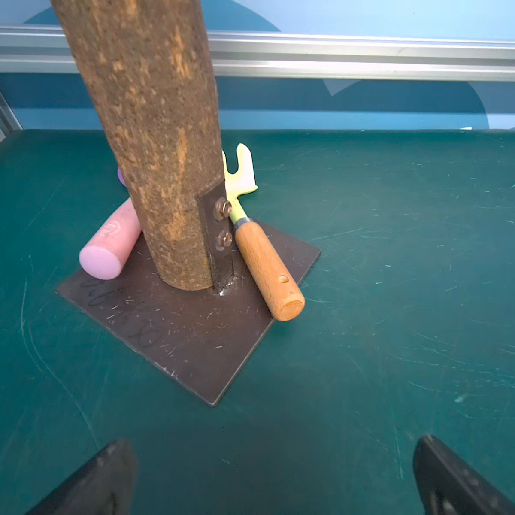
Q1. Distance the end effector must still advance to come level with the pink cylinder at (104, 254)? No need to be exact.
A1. roughly 0.10 meters

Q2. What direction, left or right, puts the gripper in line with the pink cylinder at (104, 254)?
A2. left

